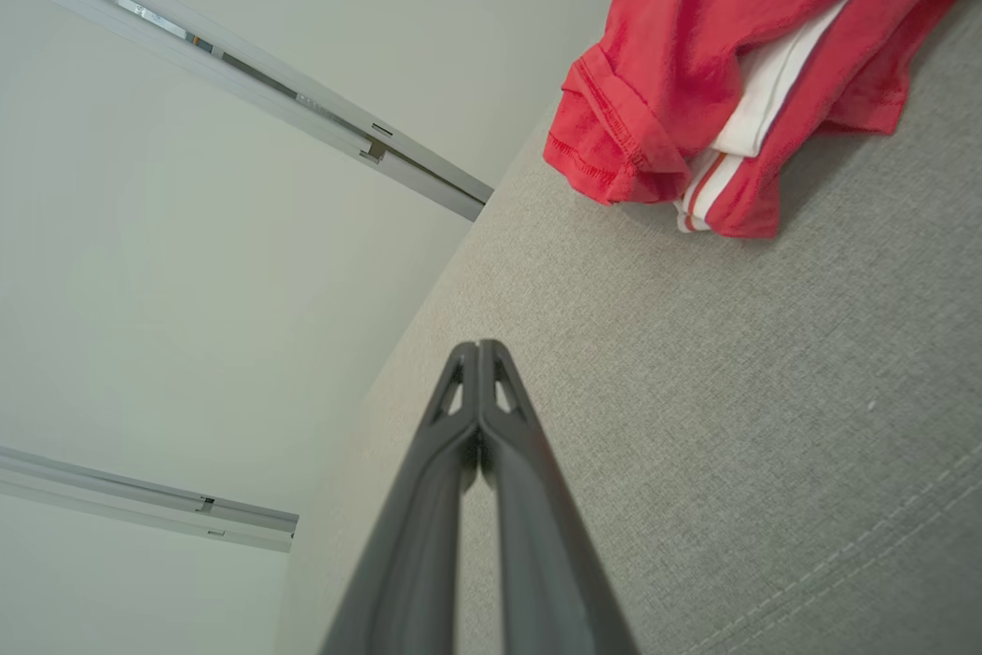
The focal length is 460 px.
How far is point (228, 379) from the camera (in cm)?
101.5
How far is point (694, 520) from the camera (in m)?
0.20
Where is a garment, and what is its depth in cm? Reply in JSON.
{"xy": [706, 87], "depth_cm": 19.5}
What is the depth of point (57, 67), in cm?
65.4
